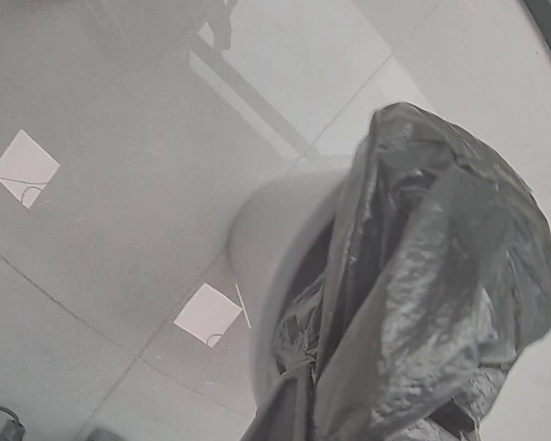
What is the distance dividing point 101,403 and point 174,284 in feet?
0.616

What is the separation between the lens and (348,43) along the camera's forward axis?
37.7 centimetres

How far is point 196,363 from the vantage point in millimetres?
377

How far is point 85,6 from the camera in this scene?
282 millimetres

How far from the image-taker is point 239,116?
1.154 ft

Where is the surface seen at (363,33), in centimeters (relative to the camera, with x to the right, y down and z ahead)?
(11.5, -25.1, 38.0)

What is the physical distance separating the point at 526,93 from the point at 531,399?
81.0 centimetres

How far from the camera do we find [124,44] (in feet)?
0.993

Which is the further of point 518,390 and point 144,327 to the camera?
point 518,390

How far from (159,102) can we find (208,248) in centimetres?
17.0

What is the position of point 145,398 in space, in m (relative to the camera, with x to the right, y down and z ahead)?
(-0.166, 0.224, 0.362)

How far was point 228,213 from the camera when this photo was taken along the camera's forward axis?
0.365 meters

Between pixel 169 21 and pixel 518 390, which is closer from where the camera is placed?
pixel 169 21

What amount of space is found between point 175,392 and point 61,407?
15.0 centimetres

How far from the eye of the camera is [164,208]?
343mm

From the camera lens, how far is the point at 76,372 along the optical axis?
13.08 inches

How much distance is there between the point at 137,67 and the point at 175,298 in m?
0.260

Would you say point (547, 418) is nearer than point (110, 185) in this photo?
No

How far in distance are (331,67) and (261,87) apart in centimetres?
9.8

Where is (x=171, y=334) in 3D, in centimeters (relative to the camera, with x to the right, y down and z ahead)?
(-12.5, 13.5, 36.3)

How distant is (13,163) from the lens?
0.286m
